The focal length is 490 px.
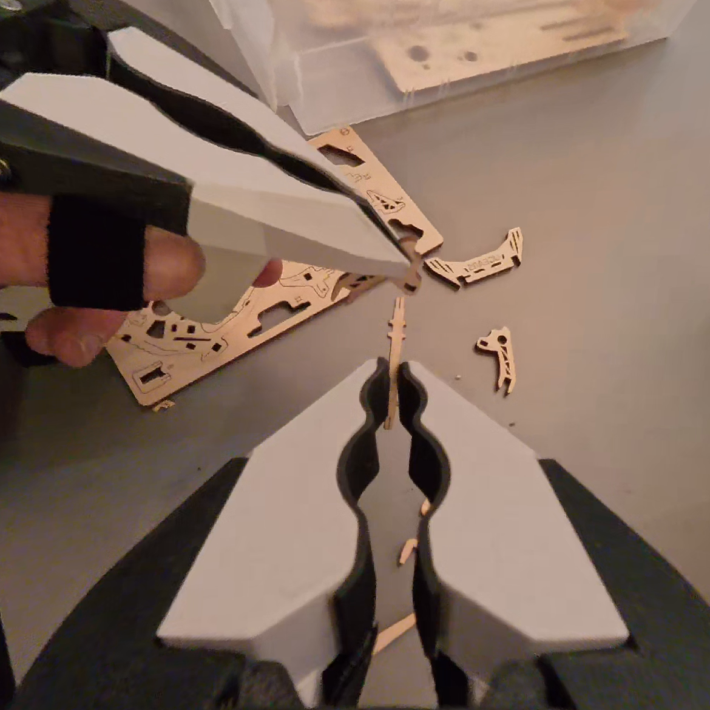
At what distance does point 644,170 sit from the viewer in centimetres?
29.6

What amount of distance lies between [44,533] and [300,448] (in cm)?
15.9

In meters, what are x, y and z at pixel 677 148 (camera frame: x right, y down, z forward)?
(0.201, -0.125, 0.304)

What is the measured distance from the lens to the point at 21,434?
214 mm

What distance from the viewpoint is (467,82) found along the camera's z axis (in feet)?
1.037

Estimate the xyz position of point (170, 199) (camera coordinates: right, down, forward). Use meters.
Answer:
(-0.043, -0.035, 0.125)

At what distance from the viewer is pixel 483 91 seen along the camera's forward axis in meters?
0.315

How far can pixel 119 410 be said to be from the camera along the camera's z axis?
0.722 feet

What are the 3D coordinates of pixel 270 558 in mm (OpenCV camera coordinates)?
(-12, 31, 72)

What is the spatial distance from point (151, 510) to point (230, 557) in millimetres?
149

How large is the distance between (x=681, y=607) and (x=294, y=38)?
0.253 meters

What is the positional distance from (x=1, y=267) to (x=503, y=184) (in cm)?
24.1

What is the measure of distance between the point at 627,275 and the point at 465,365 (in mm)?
110

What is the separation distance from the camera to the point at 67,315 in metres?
0.177

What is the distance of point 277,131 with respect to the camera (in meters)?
0.157

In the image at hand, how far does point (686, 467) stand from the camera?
21.7 cm

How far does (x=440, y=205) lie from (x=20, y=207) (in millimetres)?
198

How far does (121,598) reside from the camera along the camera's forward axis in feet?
0.222
